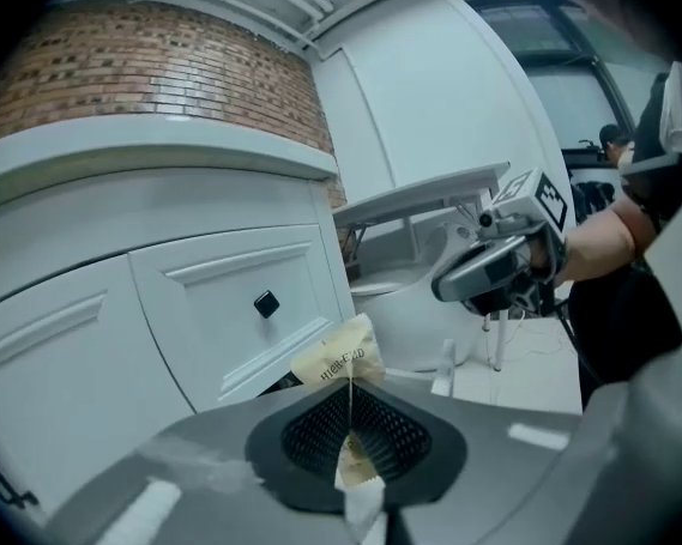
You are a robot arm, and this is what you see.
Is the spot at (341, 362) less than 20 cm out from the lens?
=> Yes.
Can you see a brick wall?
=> Yes, there is a brick wall at the upper left.
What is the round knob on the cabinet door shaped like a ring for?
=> The knob on the cabinet door is actually squarish rather than round or ring-shaped, and it looks like a handle for pulling the door open.
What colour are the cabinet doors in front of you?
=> The cabinet doors are white.
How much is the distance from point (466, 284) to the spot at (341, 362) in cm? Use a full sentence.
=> The straight-line distance between point (466, 284) and the spot at (341, 362) is 13.8 cm.
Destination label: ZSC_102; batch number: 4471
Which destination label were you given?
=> ZSC_102
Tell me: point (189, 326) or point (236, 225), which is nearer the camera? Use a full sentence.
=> Between point (189, 326) and point (236, 225), the lens is nearest to point (189, 326).
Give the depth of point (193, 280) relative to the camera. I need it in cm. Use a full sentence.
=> The distance from the camera to point (193, 280) comes out to 17.3 cm.
